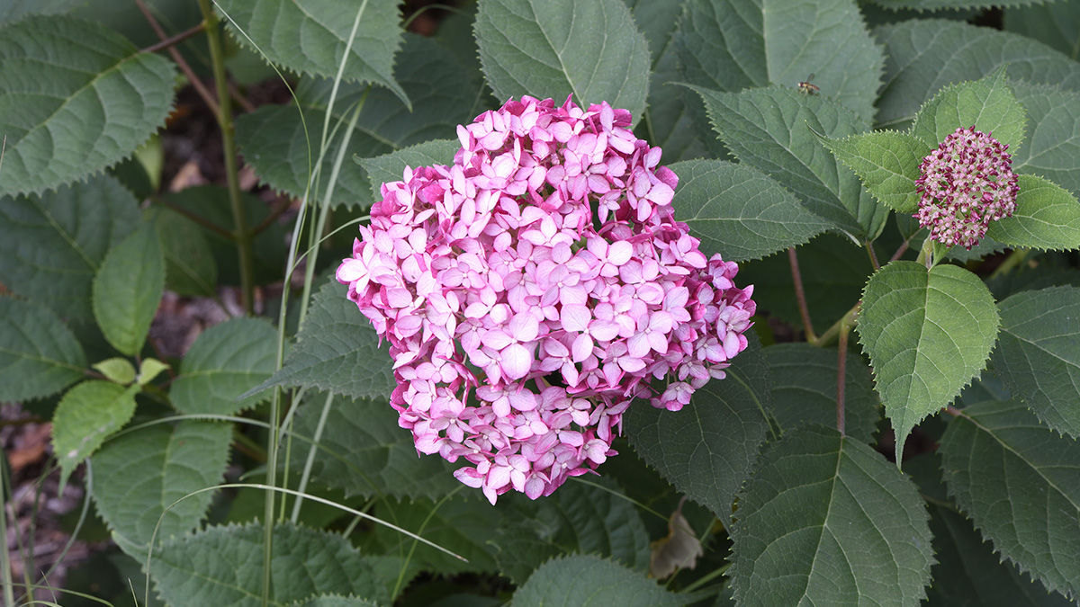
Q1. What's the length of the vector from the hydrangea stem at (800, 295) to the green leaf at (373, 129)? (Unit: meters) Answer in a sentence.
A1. The estimated distance from the green leaf at (373, 129) to the hydrangea stem at (800, 295) is 0.176 m.

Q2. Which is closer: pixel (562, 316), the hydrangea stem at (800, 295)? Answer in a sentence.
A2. Looking at pixel (562, 316) and the hydrangea stem at (800, 295), what sits nearer the lens is pixel (562, 316).

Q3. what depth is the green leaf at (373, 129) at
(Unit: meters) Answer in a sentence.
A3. The estimated depth of the green leaf at (373, 129) from the camera is 0.431 m.

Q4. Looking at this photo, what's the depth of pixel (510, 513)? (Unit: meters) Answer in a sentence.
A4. Measured from the camera, pixel (510, 513) is 0.412 m away.

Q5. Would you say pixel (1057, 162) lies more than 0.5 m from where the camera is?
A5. Nope.

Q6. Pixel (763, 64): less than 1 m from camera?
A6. Yep.

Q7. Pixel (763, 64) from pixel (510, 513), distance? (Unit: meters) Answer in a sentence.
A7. A string stretched from pixel (763, 64) to pixel (510, 513) would measure 0.190 m.

